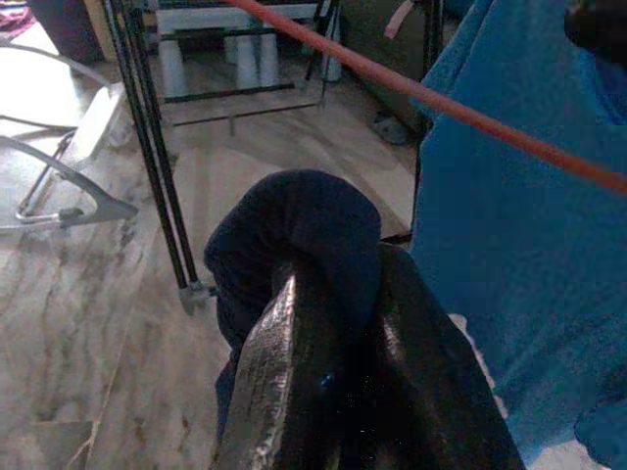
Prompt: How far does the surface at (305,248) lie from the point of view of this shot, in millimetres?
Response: 72 mm

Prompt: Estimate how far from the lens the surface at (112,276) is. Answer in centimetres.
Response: 87.3 cm

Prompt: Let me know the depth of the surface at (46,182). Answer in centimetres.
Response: 103.3 cm

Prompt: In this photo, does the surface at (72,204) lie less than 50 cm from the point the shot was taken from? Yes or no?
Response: no

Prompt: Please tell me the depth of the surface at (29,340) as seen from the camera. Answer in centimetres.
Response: 76.5 cm

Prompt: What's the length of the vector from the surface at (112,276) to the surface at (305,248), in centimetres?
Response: 92.5 cm

